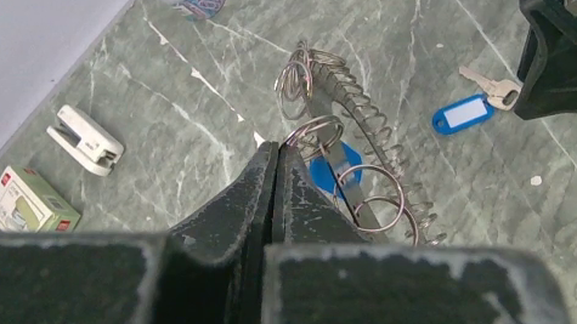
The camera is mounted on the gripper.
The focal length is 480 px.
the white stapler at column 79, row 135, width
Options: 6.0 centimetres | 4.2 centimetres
4.2 centimetres
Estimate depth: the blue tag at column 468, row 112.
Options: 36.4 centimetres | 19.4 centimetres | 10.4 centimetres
36.4 centimetres
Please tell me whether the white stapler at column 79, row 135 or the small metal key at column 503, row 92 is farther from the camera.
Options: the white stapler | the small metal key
the white stapler
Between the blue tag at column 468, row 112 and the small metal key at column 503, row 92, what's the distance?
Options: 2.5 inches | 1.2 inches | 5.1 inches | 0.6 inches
1.2 inches
